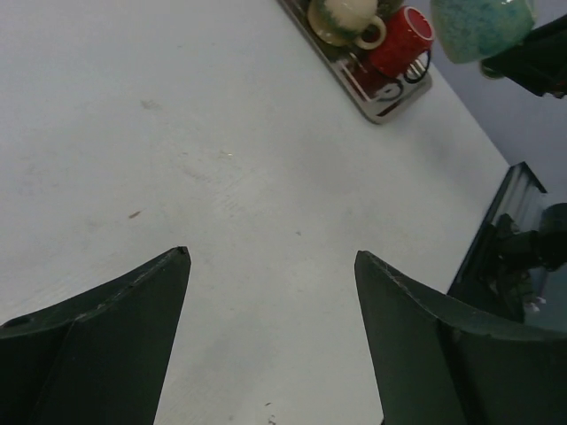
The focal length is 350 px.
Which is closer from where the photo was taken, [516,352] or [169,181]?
[516,352]

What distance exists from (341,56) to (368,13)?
0.07 m

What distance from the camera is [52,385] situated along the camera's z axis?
64mm

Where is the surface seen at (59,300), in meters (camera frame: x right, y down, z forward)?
(-0.179, 0.068, 0.279)

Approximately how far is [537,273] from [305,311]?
1.784 ft

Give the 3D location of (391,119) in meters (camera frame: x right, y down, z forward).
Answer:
(0.186, -0.164, 0.589)

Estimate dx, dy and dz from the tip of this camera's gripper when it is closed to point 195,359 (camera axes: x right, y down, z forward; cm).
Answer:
(-7.3, 11.2, 16.5)

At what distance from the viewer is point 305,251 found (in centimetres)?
41.4

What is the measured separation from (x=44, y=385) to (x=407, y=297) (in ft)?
0.27

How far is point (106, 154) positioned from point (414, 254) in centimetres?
41.9

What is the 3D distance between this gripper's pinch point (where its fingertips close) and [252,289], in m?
0.23

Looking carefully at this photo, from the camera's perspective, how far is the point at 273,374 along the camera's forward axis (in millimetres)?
346

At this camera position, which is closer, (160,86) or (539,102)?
(160,86)

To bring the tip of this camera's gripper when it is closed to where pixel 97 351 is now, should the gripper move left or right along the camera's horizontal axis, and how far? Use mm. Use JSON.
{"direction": "left", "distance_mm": 37}

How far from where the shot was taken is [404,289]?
97mm

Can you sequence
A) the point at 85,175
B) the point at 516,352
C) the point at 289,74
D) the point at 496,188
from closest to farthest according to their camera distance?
1. the point at 516,352
2. the point at 85,175
3. the point at 289,74
4. the point at 496,188

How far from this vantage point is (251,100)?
1.483 ft

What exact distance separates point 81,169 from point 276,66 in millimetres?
305

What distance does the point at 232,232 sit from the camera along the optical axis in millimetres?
376

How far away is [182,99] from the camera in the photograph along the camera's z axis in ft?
1.31

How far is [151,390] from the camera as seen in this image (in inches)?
4.35

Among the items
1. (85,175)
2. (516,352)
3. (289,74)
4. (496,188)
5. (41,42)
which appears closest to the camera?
(516,352)

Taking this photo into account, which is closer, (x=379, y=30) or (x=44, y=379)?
(x=44, y=379)

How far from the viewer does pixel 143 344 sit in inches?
4.08

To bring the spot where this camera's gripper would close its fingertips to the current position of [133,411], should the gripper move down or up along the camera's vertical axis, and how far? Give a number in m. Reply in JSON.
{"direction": "down", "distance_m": 0.038}

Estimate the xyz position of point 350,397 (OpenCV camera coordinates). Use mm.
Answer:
(75, 199, 380)

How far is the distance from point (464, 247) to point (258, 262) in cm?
38.6
